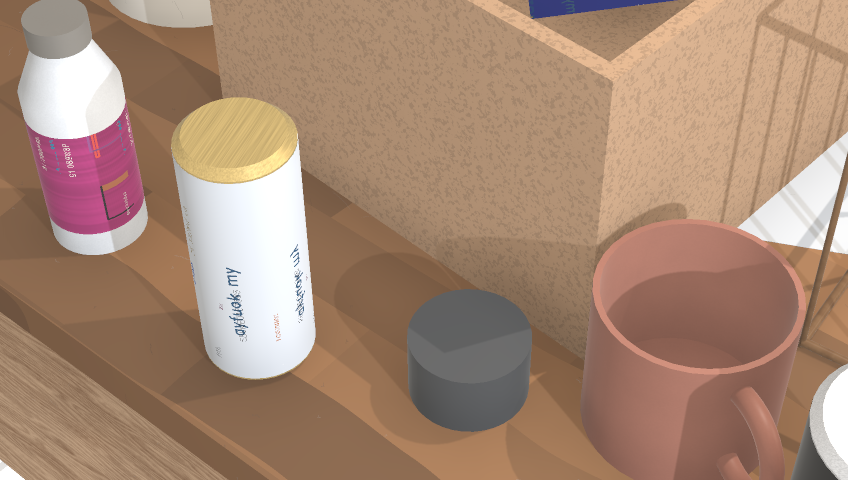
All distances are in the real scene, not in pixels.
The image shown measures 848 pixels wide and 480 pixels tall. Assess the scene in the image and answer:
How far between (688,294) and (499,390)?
10.2 centimetres

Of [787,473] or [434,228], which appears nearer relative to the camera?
[787,473]

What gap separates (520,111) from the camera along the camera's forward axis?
25.51 inches

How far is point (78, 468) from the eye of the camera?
1.830m

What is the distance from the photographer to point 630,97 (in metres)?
0.613

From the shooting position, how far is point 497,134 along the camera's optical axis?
0.669m

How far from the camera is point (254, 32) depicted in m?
0.772

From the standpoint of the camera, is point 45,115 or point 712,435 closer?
point 712,435

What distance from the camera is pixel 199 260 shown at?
65.8 cm

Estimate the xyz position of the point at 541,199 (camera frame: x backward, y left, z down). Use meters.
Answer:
(-0.671, -0.052, -0.018)

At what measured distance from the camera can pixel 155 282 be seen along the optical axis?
754 mm

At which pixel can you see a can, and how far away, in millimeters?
(246,235), 636 millimeters

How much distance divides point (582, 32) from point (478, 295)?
25.1 centimetres

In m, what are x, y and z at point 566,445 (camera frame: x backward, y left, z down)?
(-0.680, -0.064, 0.093)

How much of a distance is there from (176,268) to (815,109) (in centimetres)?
33.6

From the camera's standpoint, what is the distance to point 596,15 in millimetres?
901

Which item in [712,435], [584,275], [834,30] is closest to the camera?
[712,435]

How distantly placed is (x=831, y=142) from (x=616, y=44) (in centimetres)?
14.0
